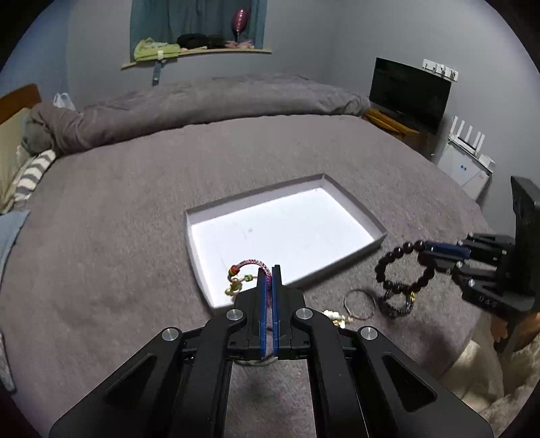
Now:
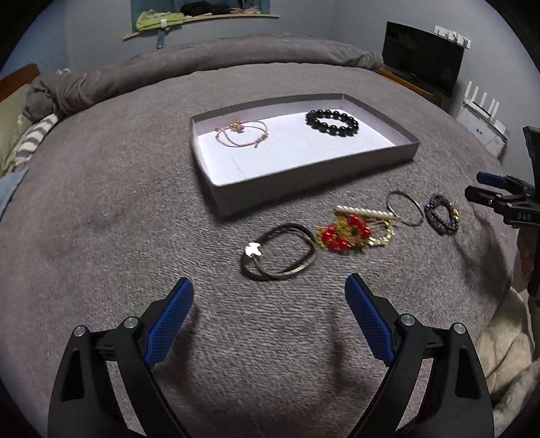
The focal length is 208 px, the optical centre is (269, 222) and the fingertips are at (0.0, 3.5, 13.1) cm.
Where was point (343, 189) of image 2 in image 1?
[309, 292]
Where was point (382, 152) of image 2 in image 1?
[348, 257]
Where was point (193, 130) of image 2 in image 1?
[187, 223]
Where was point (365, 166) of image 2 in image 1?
[330, 270]
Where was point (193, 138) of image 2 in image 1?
[188, 234]
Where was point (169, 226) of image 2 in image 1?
[178, 323]
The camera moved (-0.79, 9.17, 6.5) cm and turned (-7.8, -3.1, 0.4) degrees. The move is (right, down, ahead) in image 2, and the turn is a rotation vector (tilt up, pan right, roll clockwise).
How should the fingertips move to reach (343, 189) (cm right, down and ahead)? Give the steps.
Same point in image 1: (309, 292)
Lens distortion: too large to triangulate
Depth by eye: about 20.7 cm
Right of the camera: about 7.7 cm
Down from the camera: about -3.4 cm
From the fingertips = (right, down, depth) - fingertips = (7.7, -3.4, 20.7) - (0.0, 3.5, 13.1) = (7.7, -6.9, 7.6) cm
Is that point where the fingertips would close? no
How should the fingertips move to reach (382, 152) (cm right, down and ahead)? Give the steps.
Same point in image 1: (348, 257)
Lens distortion: too large to triangulate
Depth by eye: about 20.4 cm
Right of the camera: about 13.0 cm
Down from the camera: about -8.1 cm
From the fingertips = (right, down, depth) - fingertips = (13.0, -8.1, 20.4) - (0.0, 3.5, 13.1) = (13.0, -11.6, 7.3) cm
Is that point where the fingertips would close? no
